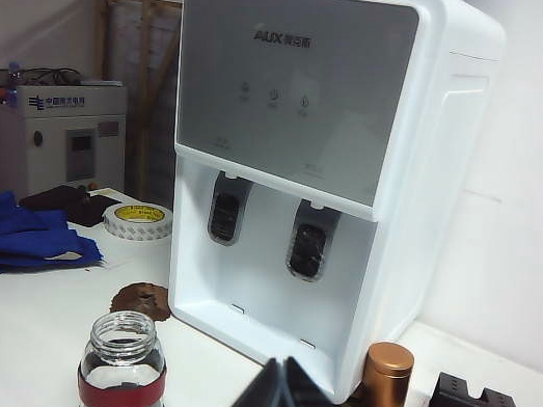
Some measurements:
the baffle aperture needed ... 1.2 inches
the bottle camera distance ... 13.3 inches
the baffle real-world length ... 2.0 inches
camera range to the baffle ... 17.5 inches
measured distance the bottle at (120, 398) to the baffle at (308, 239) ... 8.4 inches
